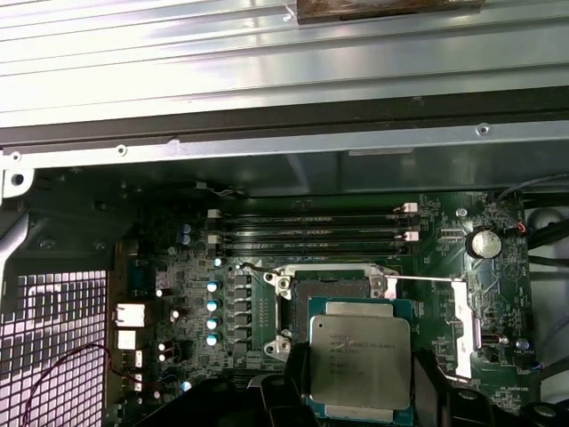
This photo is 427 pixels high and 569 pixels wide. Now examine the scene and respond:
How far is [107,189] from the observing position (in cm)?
21.7

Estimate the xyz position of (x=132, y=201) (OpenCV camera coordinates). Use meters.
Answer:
(-0.106, -0.013, 0.248)

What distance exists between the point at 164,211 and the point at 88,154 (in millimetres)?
155

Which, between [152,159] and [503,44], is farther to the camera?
[503,44]

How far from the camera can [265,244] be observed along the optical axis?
0.282m

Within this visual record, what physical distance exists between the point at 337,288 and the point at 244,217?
0.092 metres

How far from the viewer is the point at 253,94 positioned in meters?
0.319

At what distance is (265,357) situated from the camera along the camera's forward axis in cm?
27.4

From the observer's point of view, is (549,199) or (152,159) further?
(549,199)

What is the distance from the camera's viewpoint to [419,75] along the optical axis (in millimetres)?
296

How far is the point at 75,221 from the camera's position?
0.652ft

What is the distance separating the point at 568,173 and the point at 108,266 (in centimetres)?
31.5

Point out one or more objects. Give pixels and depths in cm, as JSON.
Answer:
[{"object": "flat square metal-topped cpu", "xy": [360, 342], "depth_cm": 15.1}]

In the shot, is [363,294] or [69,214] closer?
[69,214]

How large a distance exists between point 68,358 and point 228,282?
0.386ft

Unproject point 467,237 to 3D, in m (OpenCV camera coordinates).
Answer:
(0.136, 0.012, 0.259)

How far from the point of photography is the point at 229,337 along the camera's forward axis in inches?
11.04

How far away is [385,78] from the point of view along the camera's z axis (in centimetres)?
30.1
